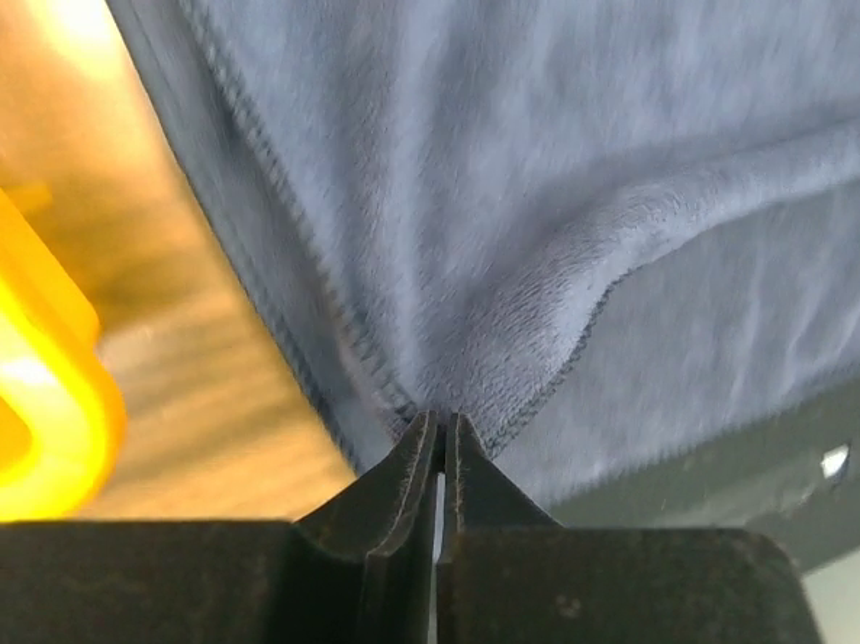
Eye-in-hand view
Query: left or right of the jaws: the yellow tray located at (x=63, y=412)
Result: The yellow tray located at (x=63, y=412) lies to the gripper's left.
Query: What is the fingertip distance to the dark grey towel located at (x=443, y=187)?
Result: Measured at the fingertips, my distance to the dark grey towel located at (x=443, y=187) is 0.068 m.
